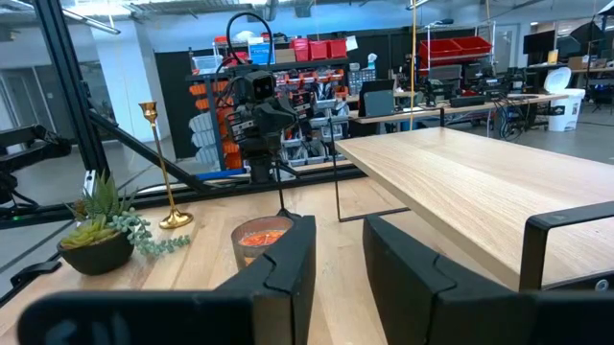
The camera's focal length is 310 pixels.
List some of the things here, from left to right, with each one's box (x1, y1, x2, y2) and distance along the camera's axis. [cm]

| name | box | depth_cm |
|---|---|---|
| potted succulent plant | [58, 172, 190, 275] | 45.8 |
| gold candlestick holder | [139, 102, 193, 229] | 63.5 |
| brown glass candle jar | [231, 217, 294, 269] | 37.1 |
| red storage bin | [290, 38, 311, 61] | 226.0 |
| red storage bin | [309, 41, 328, 60] | 228.3 |
| red storage bin | [328, 39, 347, 58] | 230.4 |
| black computer monitor | [359, 80, 394, 117] | 238.4 |
| red storage bin | [418, 39, 462, 65] | 424.3 |
| red storage bin | [452, 36, 492, 56] | 424.4 |
| black computer monitor | [523, 31, 555, 54] | 352.0 |
| black computer monitor | [556, 36, 587, 59] | 386.4 |

